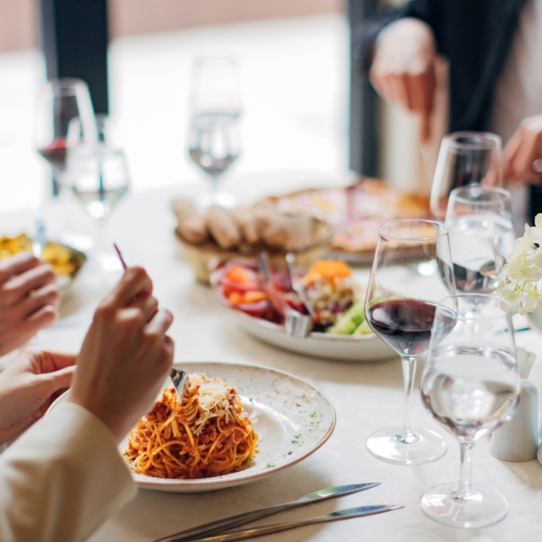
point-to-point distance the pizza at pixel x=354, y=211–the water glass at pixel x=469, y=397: 0.881 m
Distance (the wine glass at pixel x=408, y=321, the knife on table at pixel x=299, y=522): 0.203 m
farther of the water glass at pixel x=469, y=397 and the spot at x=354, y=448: the spot at x=354, y=448
